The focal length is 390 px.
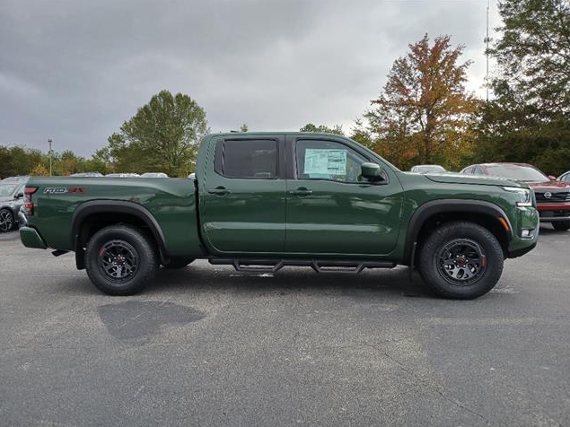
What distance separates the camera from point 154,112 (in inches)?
2285

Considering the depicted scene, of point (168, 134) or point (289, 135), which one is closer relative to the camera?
point (289, 135)

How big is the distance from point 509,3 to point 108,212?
2835 centimetres

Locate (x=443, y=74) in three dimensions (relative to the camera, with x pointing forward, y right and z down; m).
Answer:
(26.12, 10.59, -9.31)

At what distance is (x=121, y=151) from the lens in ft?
202

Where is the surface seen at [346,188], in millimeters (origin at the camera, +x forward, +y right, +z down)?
(4438, 691, -280)

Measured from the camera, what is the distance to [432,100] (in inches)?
1015

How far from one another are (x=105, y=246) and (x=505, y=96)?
80.8 feet

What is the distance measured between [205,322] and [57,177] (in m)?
2.81

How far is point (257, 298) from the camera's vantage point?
4578mm

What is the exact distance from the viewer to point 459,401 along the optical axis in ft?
8.03

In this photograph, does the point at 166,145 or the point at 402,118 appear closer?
the point at 402,118

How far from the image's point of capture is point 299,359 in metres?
3.01

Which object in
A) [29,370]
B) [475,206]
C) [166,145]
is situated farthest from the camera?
[166,145]

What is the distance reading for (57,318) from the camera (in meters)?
4.01

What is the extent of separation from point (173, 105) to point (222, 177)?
5829 cm

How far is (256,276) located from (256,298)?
103 centimetres

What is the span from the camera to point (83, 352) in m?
3.20

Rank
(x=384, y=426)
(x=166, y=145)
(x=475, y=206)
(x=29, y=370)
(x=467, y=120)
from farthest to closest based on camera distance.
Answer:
(x=166, y=145), (x=467, y=120), (x=475, y=206), (x=29, y=370), (x=384, y=426)

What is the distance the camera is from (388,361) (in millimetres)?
2991

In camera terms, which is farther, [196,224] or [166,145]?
[166,145]

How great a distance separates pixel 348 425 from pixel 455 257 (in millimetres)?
2820

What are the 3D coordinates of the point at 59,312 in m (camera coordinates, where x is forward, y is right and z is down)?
(4.21, -2.42, 1.07)
